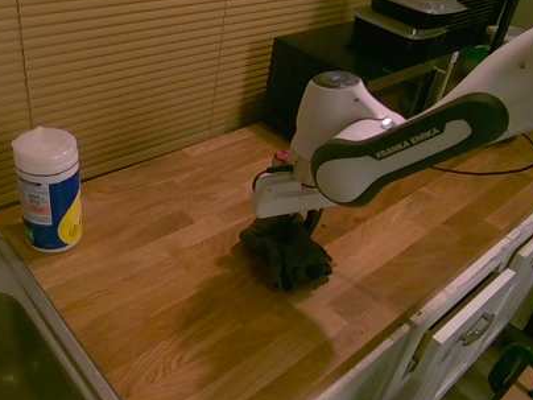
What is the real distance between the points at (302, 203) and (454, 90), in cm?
35.0
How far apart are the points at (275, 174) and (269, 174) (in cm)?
1.1
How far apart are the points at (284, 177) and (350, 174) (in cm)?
19.2
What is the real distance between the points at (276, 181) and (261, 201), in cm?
4.2
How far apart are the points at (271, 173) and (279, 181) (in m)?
0.02
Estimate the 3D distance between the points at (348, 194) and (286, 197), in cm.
19.3
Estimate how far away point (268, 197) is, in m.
0.87
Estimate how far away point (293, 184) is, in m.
0.86
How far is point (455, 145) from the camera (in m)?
0.60
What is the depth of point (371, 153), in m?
0.66
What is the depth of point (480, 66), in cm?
59.8
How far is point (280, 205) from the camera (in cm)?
88.8
